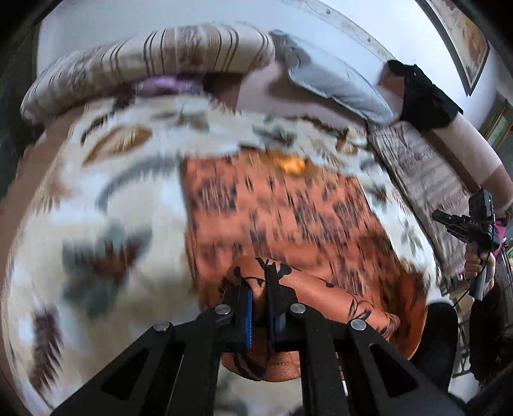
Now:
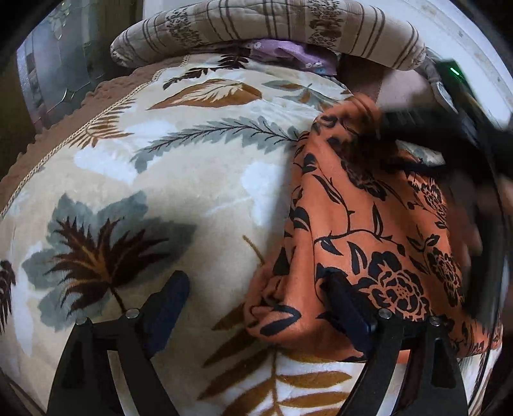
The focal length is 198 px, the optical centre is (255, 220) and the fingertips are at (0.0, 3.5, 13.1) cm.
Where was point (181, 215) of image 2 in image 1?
[142, 227]
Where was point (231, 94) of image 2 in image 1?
[133, 137]
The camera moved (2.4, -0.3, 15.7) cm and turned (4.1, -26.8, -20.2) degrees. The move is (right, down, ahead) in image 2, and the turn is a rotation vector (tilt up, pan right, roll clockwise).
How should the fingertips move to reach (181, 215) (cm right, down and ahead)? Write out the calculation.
Same point in image 1: (142, 227)
Lens distortion: too large to triangulate
Estimated depth ≈ 13.9 cm
Right of the camera ≈ -5.4 cm
Down from the camera ≈ -0.4 cm
Offset = (right, down, depth) − fingertips = (-5.4, -0.4, 13.9) − (0.0, 3.5, 13.1) = (-5.4, -3.9, 0.8) cm
Between the fingers? no
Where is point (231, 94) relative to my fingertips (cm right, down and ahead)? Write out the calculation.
Same point in image 1: (133, 137)
Lens distortion: too large to triangulate
Estimated depth ≈ 25.5 cm
Right of the camera ≈ -3.6 cm
Down from the camera ≈ -19.2 cm
Offset = (right, down, depth) − fingertips = (-3.6, -19.2, 25.5) − (0.0, 3.5, 13.1) = (-3.6, -22.7, 12.4) cm
Between the fingers? no
